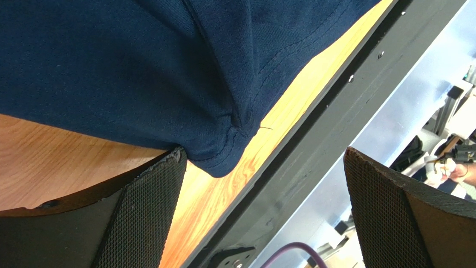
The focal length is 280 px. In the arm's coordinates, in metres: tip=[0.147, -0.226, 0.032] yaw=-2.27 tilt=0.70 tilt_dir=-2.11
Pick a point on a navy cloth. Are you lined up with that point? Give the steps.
Navy cloth: at (149, 51)
Spot straight below the gripper: (245, 135)
Gap right in the picture ≈ -0.036 m
Gap up in the picture ≈ 0.064 m
Picture right, in the arm's axes = (cos(yaw), sin(yaw)) = (cos(-2.27), sin(-2.27)) = (-0.644, -0.765)
Picture up, in the arm's axes = (-sin(yaw), cos(yaw)) = (0.765, -0.644)
Move = gap right × picture right + gap up × picture up = -0.036 × (-0.644, -0.765) + 0.064 × (0.765, -0.644) = (0.072, -0.014) m
Goal = tip + move = (0.147, -0.226) + (0.072, -0.014) = (0.219, -0.240) m
Length of the move = √(0.072² + (-0.014)²) = 0.073 m
Lined up (within 0.02 m)? 0.073 ≥ 0.02, so no
